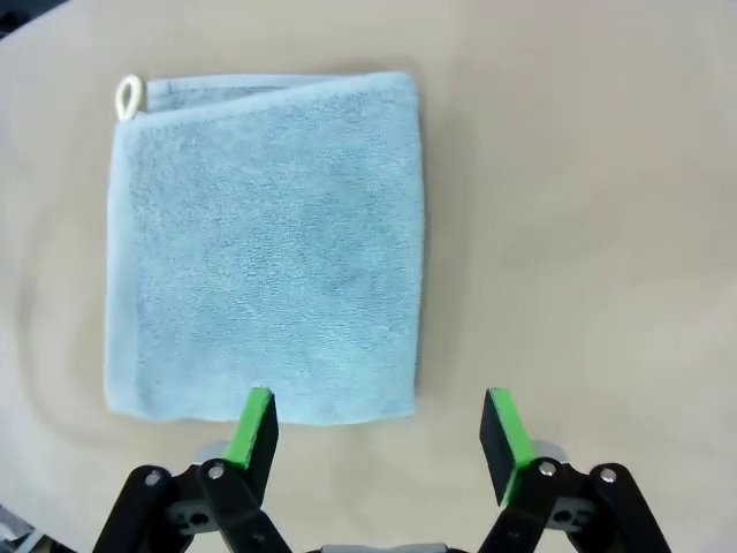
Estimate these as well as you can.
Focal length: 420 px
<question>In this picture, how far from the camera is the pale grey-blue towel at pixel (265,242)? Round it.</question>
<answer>0.21 m or so.</answer>
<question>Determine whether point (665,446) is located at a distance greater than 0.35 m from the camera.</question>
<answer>No.</answer>
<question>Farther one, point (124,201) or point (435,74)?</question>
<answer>Point (124,201) is further.</answer>
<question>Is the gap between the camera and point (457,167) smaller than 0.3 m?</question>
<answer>Yes.</answer>
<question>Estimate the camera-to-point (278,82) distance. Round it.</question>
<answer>It's 0.20 m away.</answer>
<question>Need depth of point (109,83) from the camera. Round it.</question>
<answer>0.21 m from the camera.</answer>
